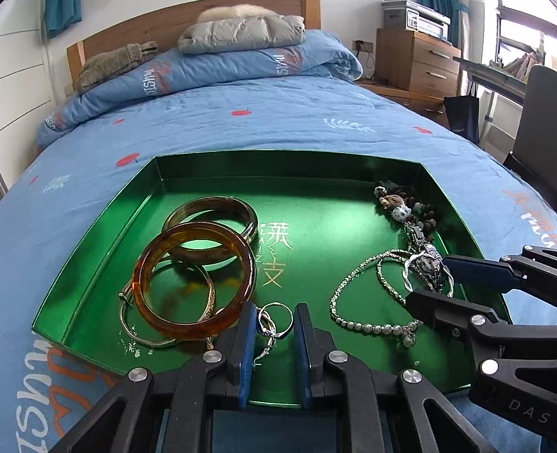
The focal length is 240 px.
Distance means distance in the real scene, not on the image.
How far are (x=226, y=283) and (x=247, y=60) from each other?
0.99 metres

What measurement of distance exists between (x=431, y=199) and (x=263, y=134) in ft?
0.86

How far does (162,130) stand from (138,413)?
19.70 inches

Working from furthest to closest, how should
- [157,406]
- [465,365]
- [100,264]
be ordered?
[100,264] > [465,365] > [157,406]

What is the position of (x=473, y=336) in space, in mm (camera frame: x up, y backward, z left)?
(-44, -70, -82)

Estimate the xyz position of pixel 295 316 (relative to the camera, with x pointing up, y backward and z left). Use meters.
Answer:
(-0.043, -0.111, -0.008)

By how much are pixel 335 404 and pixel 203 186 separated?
0.23 metres

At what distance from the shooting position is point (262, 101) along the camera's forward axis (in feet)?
1.83

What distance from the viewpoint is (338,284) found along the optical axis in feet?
0.50

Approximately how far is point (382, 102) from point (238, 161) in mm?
610

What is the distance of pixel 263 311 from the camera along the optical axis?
0.449ft

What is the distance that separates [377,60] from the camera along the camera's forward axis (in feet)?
4.42

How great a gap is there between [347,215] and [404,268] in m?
0.07

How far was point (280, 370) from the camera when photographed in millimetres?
112

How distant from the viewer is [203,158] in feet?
0.80

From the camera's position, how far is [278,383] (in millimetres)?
107

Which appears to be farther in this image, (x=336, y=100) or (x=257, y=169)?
(x=336, y=100)

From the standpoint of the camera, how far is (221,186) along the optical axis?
24.3 centimetres

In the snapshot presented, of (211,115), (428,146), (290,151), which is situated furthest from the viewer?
(211,115)

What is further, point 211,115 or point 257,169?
point 211,115

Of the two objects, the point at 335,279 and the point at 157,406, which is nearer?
the point at 157,406

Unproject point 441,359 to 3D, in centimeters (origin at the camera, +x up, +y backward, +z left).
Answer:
(-7.8, -10.7, -10.0)

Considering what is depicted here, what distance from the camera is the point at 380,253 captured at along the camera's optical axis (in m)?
0.17
